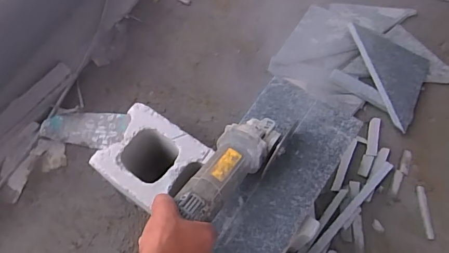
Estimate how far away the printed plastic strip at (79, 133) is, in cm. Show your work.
Edges: (39, 129), (124, 131)
Actual size ≈ 19.6 cm
Size in pixels = √((124 - 39)² + (131 - 129)²) = 85 px
Focal length ≈ 400 px
Depth = focal length · actual size / size in pixels = 400 · 19.6 / 85 = 92.2 cm
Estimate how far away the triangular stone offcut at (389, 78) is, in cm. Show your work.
Edges: (353, 23), (404, 133)
Actual size ≈ 28.2 cm
Size in pixels = √((404 - 353)² + (133 - 23)²) = 121 px
Depth = focal length · actual size / size in pixels = 400 · 28.2 / 121 = 93.2 cm
